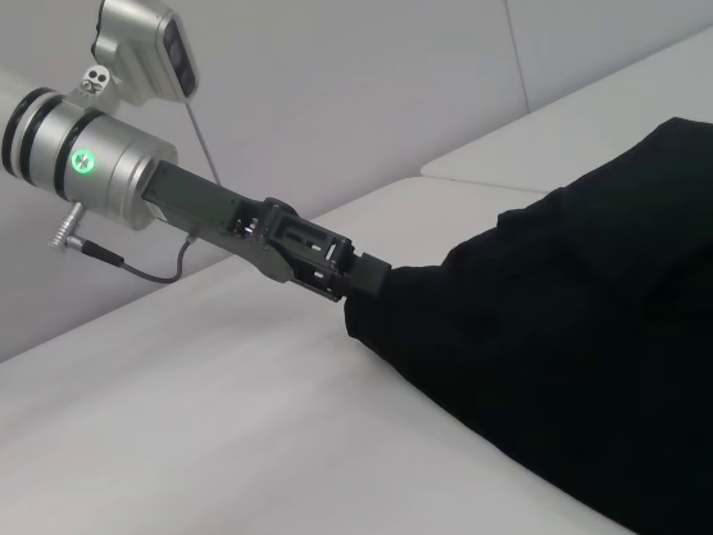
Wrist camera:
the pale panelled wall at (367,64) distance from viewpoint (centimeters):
83.6
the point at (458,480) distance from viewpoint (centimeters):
35.1
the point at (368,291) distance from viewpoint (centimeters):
47.0
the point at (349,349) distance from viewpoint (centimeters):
51.0
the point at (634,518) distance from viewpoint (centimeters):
29.7
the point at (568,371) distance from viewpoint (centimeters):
39.2
